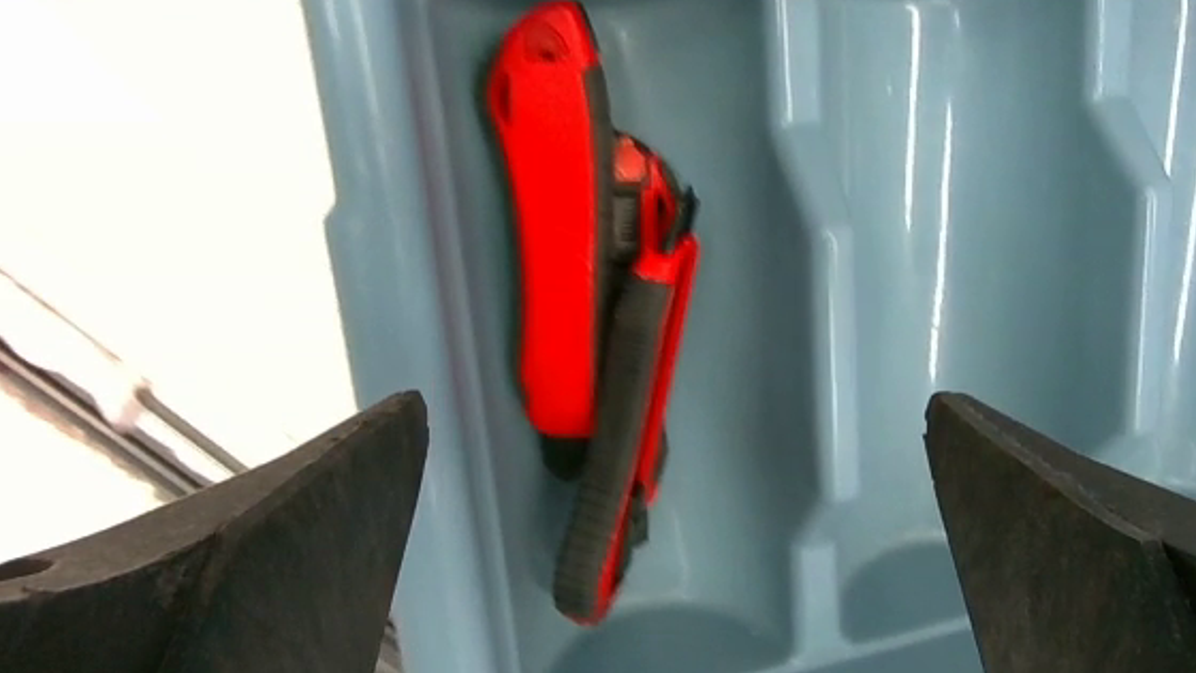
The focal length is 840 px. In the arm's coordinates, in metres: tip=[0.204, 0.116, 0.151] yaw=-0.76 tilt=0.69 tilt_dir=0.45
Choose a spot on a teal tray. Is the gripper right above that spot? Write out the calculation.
Teal tray: pixel (355, 84)
Going straight down, the gripper lands at: (567, 280)
Offset right in the image ~ -0.054 m
Offset up in the image ~ 0.059 m
Image right, in the arm's axes = (cos(yaw), sin(yaw)) = (cos(-0.76), sin(-0.76)) = (0.725, -0.689)
Image up, in the arm's axes = (-sin(yaw), cos(yaw)) = (0.689, 0.725)
Move = offset right * image right + offset up * image up = -0.054 * (0.725, -0.689) + 0.059 * (0.689, 0.725) = (0.002, 0.080) m
New position = tip + move = (0.204, 0.116) + (0.002, 0.080) = (0.206, 0.196) m
Distance to move = sqrt(0.002**2 + 0.080**2) = 0.080 m
Lined up (within 0.02 m)? 0.080 >= 0.02, so no
